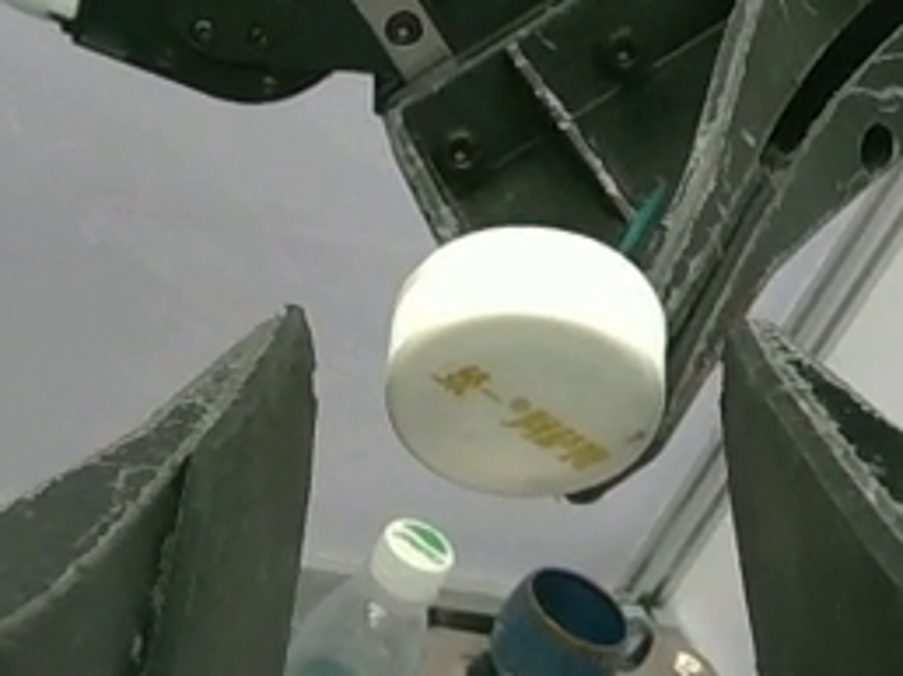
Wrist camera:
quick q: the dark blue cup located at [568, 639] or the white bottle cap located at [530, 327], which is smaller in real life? the white bottle cap
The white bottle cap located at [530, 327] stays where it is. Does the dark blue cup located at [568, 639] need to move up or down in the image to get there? up
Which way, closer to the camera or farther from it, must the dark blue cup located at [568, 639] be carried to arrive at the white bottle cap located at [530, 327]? closer
